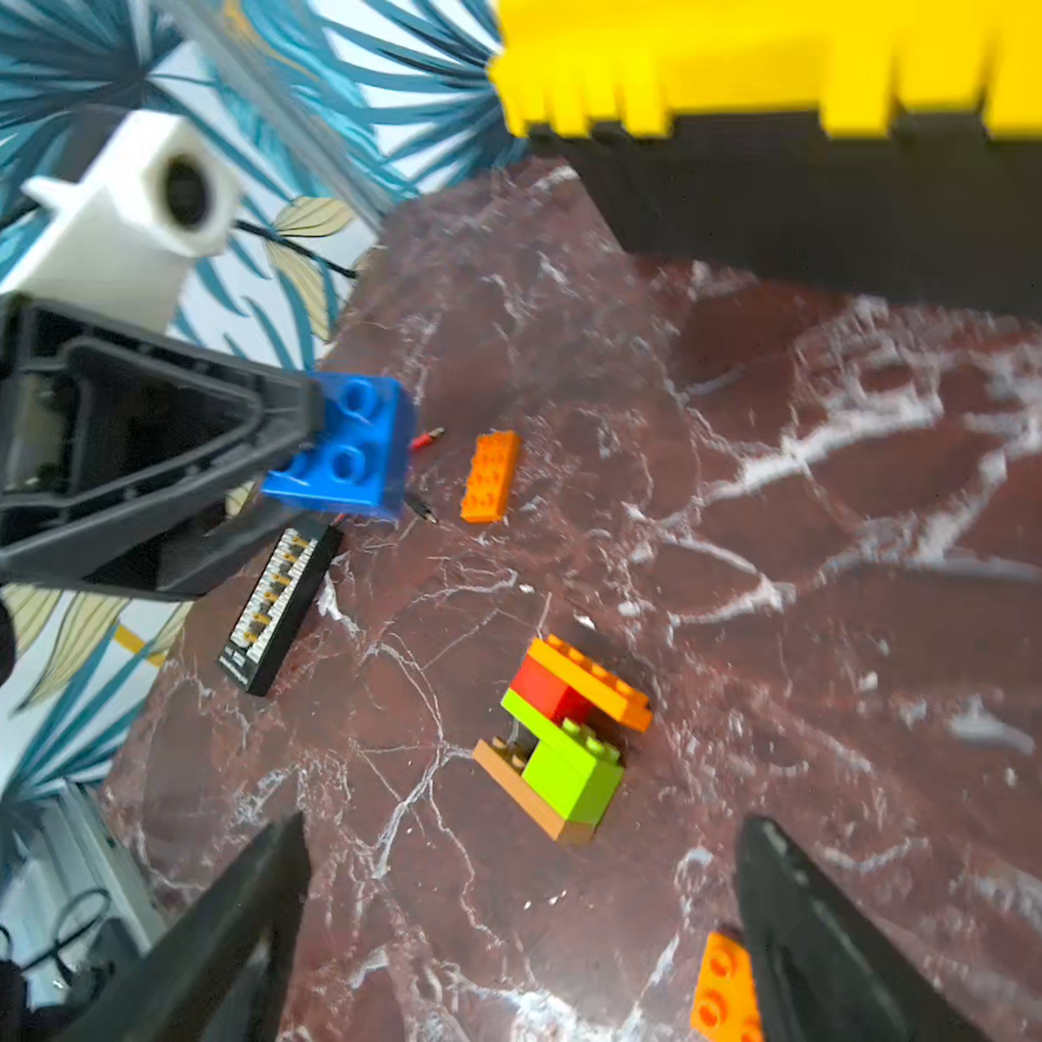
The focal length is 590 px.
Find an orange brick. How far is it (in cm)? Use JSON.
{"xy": [625, 703], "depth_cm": 27.5}
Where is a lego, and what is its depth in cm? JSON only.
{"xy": [347, 475], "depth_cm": 14.6}
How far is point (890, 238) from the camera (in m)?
0.271
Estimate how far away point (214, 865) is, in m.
0.438
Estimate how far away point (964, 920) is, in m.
0.205
